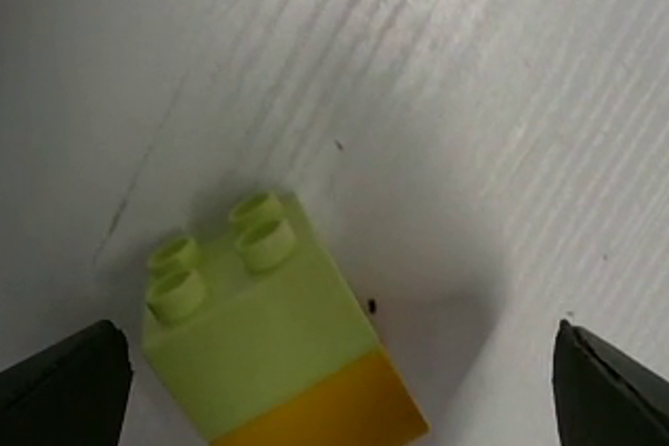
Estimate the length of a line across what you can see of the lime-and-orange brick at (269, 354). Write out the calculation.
Actual size ≈ 3.1 cm
Edge pixels: (182, 406), (356, 303)
Size in the image = √((356 − 182)² + (406 − 303)²) = 202 px
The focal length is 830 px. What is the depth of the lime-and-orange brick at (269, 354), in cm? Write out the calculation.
Depth = focal length × actual size / size in the image = 830 × 3.1 / 202 = 12.7 cm
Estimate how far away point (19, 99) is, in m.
0.136
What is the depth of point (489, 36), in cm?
15.0
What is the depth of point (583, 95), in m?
0.158
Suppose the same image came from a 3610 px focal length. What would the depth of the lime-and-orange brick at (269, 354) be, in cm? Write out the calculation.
Depth = focal length × actual size / size in the image = 3610 × 3.1 / 202 = 55.4 cm
